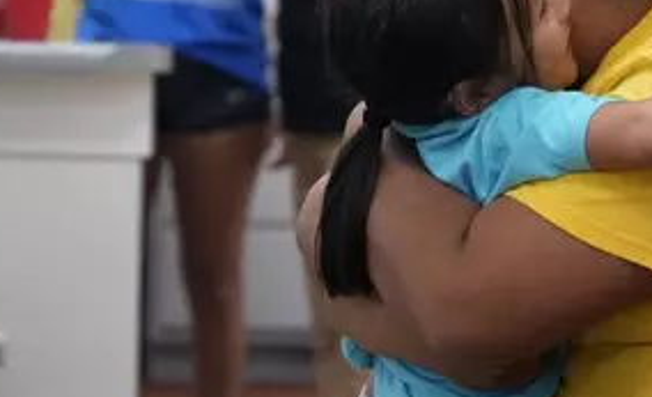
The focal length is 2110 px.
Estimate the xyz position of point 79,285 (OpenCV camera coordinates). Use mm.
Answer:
(-357, 126, 3059)

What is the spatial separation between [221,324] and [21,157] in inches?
21.3

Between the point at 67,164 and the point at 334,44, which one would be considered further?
the point at 67,164

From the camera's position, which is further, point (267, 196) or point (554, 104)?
point (267, 196)

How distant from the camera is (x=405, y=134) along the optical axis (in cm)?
146

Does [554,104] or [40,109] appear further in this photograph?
[40,109]

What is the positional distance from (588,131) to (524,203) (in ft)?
0.21

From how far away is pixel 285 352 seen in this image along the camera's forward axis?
5240mm

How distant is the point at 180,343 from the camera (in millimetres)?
5150

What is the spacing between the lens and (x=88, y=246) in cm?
305

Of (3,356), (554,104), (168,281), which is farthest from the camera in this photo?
(168,281)

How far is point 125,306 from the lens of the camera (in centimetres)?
306

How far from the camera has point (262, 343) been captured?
204 inches

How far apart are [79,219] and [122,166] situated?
102 mm

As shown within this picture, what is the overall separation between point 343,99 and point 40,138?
17.3 inches

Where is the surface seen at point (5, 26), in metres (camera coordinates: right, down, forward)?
(-0.49, -0.26, 3.19)

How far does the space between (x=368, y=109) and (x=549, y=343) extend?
23 centimetres

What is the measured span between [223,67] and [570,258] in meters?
1.96

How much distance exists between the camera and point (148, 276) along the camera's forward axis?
5.06 m

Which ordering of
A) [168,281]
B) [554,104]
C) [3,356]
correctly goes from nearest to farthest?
[554,104] < [3,356] < [168,281]

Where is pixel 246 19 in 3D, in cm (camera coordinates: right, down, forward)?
(-12, -28, 328)

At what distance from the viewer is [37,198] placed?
9.95 feet

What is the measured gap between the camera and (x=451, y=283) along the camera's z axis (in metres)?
1.36
